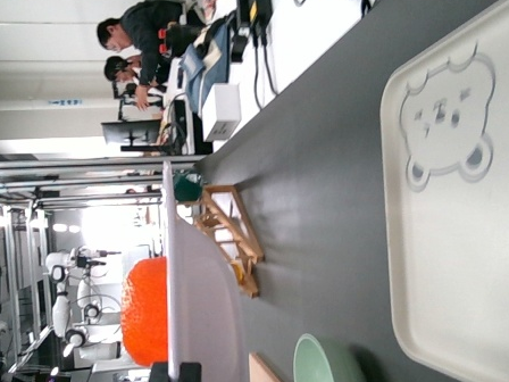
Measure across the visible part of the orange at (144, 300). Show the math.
Physical size ≈ 5.6 cm
Edge pixels: (144, 259), (144, 365)
Size in pixels = 365 − 259 = 106 px
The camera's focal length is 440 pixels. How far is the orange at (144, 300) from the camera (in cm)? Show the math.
Depth = focal length × physical size ÷ size in pixels = 440 × 5.6 ÷ 106 = 23.2 cm
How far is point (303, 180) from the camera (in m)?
0.677
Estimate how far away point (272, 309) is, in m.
0.873
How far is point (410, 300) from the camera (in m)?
0.418
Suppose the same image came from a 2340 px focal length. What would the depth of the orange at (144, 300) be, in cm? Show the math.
Depth = focal length × physical size ÷ size in pixels = 2340 × 5.6 ÷ 106 = 123.6 cm
